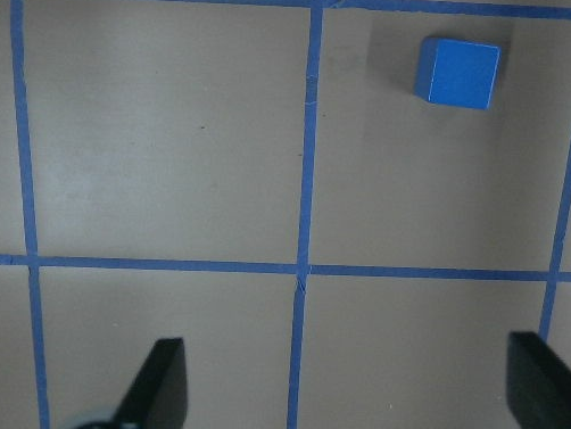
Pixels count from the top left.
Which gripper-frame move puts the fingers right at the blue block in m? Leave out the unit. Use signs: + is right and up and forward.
0.105, 0.096, 0.259
